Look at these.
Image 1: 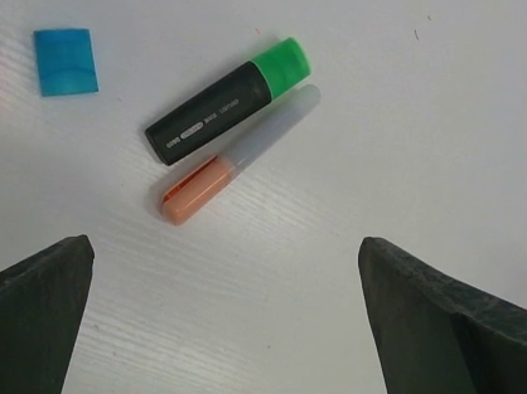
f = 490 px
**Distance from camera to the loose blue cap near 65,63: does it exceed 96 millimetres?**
Yep.

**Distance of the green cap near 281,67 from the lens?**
283 millimetres.

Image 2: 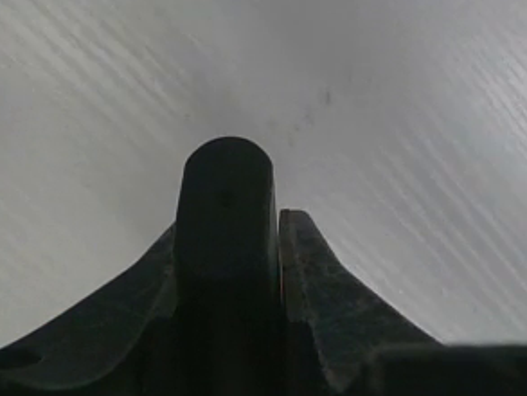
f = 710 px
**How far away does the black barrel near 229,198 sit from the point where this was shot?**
95 millimetres.

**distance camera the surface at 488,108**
172 millimetres.

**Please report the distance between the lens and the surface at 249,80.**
173 millimetres.

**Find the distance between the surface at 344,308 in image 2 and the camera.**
92 millimetres.

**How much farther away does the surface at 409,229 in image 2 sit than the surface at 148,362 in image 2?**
112 millimetres.

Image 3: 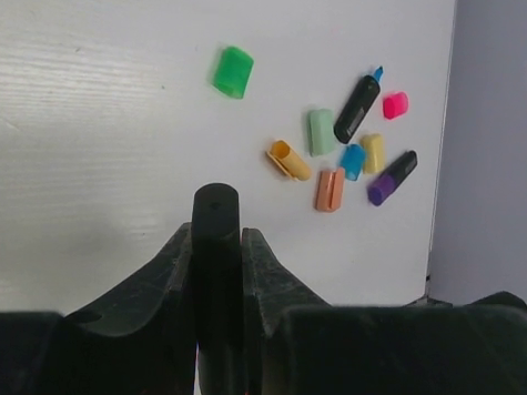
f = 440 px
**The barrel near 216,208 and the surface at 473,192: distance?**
642 millimetres.

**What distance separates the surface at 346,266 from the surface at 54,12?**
378 millimetres.

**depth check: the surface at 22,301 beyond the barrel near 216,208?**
Yep.

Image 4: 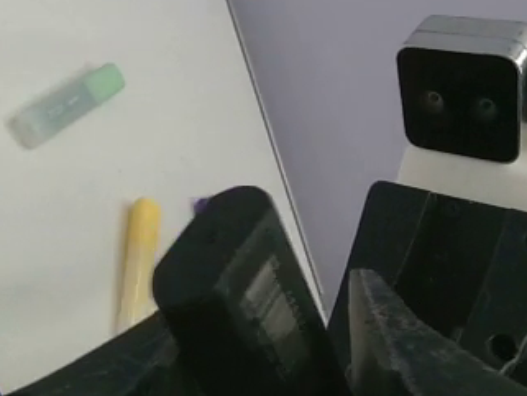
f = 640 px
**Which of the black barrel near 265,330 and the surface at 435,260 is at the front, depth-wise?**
The black barrel near 265,330.

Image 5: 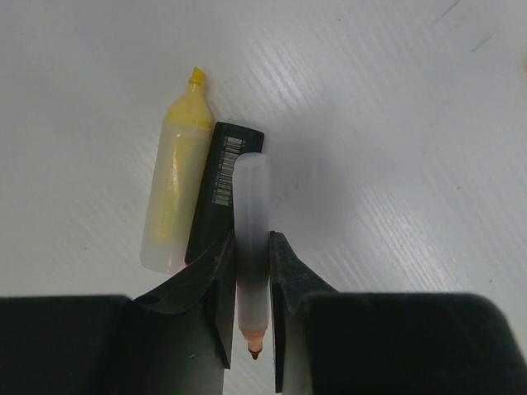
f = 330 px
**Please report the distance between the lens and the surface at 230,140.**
150 millimetres.

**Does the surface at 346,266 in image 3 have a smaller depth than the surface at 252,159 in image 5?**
Nope.

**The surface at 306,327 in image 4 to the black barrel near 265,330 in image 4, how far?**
12 millimetres.

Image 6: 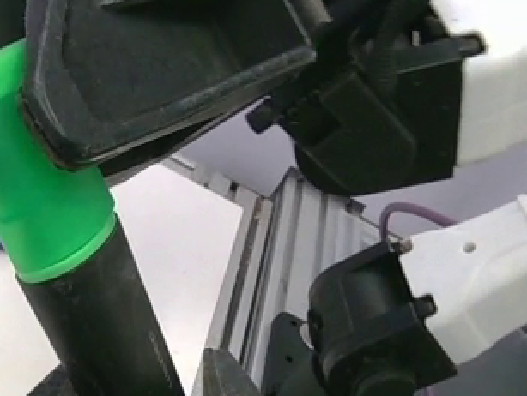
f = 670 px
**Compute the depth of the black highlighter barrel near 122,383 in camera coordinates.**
113 millimetres.

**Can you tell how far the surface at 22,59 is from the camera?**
100 millimetres.

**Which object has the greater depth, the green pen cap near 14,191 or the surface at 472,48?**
The surface at 472,48.

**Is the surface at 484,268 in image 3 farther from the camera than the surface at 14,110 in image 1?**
Yep.

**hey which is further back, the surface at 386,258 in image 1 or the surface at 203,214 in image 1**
The surface at 203,214 in image 1.

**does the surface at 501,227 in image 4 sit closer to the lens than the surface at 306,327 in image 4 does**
Nope.

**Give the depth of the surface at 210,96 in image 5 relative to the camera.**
155 millimetres.

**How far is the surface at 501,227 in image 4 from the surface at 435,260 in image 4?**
23 millimetres.

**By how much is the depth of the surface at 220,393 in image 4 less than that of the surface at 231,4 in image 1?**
172 millimetres.

